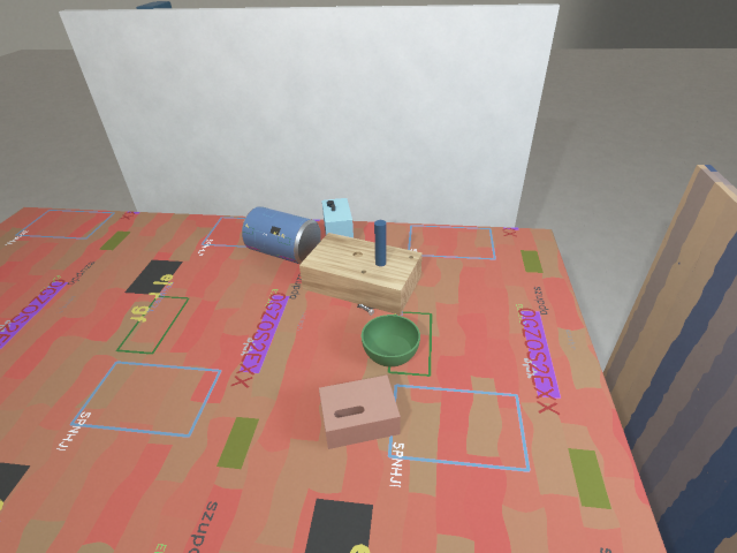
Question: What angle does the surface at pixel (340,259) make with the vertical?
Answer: roughly 90 deg

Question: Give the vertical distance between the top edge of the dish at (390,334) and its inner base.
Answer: roughly 2.7 cm

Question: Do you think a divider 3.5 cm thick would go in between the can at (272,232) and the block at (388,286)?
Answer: no

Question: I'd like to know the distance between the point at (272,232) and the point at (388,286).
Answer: roughly 21.4 cm

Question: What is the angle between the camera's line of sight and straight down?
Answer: roughly 52 deg

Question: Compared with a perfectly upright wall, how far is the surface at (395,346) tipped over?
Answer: roughly 90 deg

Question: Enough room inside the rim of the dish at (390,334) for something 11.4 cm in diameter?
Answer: no

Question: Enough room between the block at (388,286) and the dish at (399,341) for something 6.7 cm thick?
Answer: no

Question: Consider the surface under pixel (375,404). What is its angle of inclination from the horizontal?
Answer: roughly 0 deg

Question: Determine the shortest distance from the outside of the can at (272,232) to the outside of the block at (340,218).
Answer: roughly 0.9 cm

